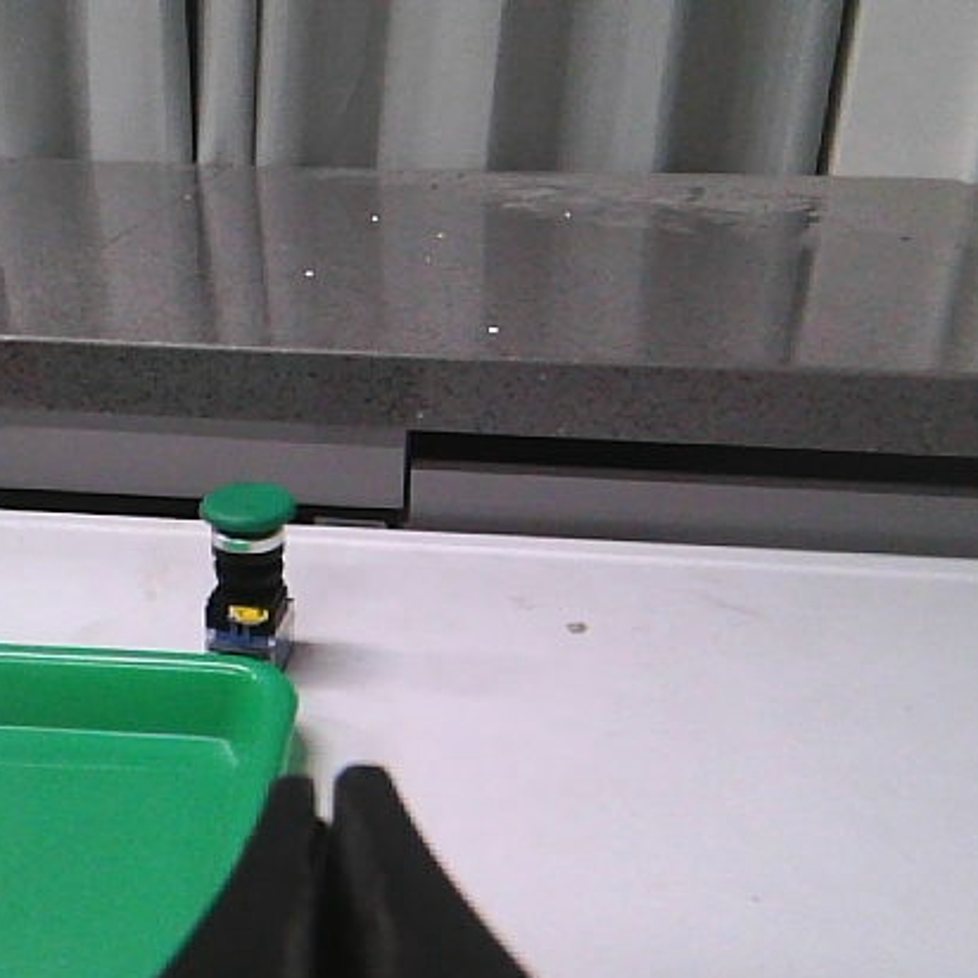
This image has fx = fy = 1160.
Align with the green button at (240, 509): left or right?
left
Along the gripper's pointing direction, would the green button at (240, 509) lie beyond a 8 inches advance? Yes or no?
yes
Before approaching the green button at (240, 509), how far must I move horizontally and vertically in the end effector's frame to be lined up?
left 1.3 inches, then down 3.0 inches
